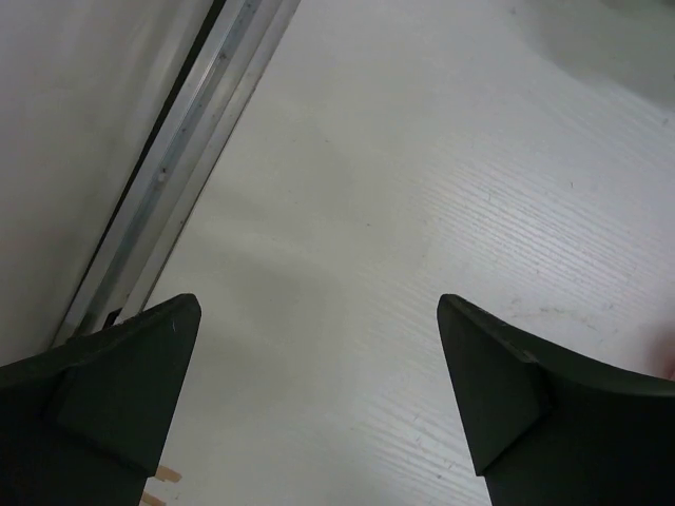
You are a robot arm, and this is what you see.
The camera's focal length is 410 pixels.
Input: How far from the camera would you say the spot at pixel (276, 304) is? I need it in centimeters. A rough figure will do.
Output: The depth is 22 centimeters.
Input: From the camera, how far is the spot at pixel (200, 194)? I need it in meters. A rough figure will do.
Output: It's roughly 0.22 meters from the lens.
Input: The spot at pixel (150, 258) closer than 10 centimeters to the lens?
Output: No.
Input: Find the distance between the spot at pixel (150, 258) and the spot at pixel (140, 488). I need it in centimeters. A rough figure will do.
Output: Somewhere around 14 centimeters.
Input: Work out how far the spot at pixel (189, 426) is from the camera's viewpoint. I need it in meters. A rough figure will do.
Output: The depth is 0.23 meters.
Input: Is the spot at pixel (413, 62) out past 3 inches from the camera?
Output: Yes.
